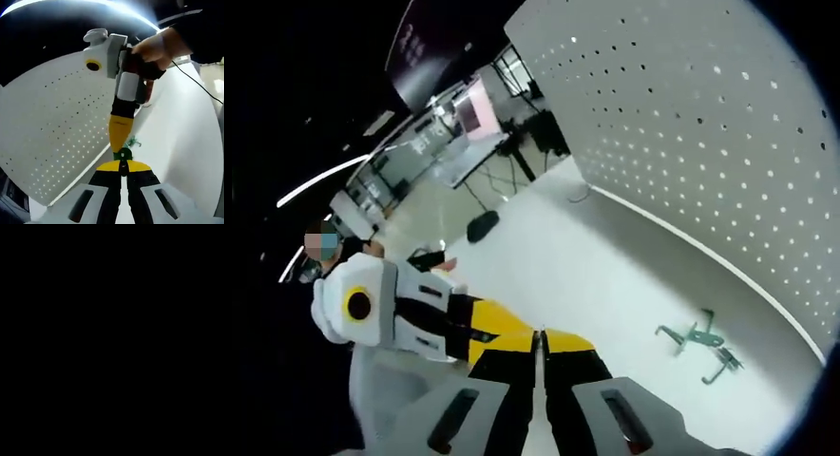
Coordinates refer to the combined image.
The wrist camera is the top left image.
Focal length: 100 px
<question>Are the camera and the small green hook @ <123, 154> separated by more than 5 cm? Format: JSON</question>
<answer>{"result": true}</answer>
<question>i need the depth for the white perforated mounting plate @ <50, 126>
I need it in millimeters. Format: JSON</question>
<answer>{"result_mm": 251}</answer>
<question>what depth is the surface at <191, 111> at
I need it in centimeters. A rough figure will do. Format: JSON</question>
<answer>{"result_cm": 28}</answer>
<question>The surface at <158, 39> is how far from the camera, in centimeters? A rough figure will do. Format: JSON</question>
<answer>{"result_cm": 12}</answer>
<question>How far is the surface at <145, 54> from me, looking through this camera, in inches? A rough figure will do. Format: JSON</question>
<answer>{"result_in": 5}</answer>
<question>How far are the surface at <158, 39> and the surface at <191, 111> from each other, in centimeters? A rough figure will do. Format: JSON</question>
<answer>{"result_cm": 30}</answer>
